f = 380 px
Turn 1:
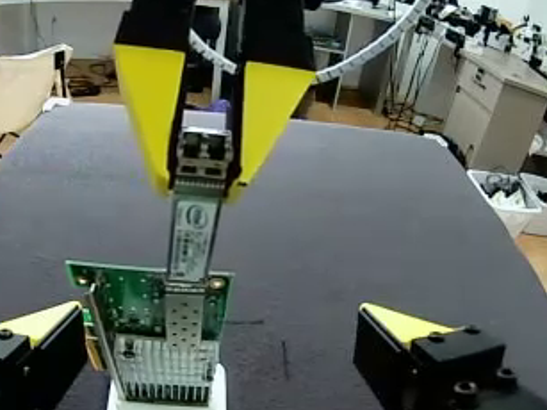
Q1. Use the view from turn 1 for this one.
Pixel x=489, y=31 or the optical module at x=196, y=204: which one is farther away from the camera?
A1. Pixel x=489, y=31.

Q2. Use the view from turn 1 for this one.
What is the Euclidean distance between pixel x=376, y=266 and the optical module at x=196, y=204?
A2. 288mm.

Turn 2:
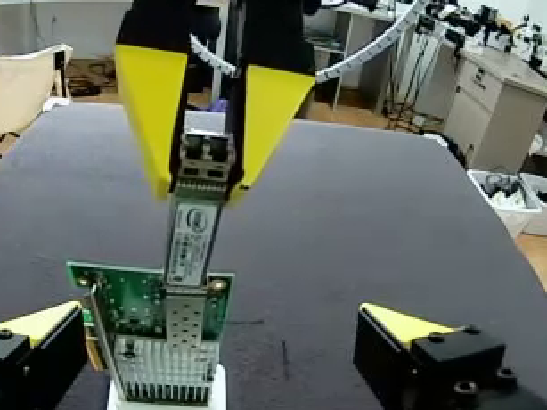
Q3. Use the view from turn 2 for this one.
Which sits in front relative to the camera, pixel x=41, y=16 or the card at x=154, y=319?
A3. The card at x=154, y=319.

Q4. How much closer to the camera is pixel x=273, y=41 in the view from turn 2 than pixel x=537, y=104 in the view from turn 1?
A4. 1446mm.

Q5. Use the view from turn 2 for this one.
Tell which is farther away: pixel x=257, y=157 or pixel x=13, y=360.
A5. Pixel x=257, y=157.

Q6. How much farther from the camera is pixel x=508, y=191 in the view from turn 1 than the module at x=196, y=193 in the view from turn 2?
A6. 1582mm.

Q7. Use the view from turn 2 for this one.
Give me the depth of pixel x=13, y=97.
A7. 1045mm.

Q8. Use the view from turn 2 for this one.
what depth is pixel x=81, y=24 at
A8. 2418mm.

